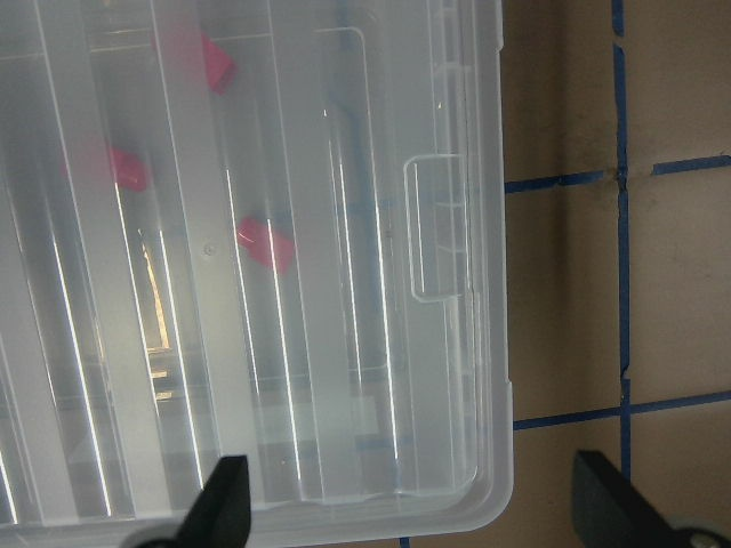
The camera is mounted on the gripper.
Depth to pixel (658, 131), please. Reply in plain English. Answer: The camera is 0.482 m from pixel (658, 131).
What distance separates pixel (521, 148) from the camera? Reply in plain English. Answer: Depth: 0.479 m.
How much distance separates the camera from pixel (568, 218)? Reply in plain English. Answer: Maybe 0.495 m.
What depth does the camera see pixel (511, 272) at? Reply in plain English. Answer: Depth: 0.502 m.
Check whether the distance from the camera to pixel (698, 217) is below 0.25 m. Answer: No
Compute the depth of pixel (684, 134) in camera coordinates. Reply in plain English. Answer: It's about 0.484 m away.
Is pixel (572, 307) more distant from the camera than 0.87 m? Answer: No
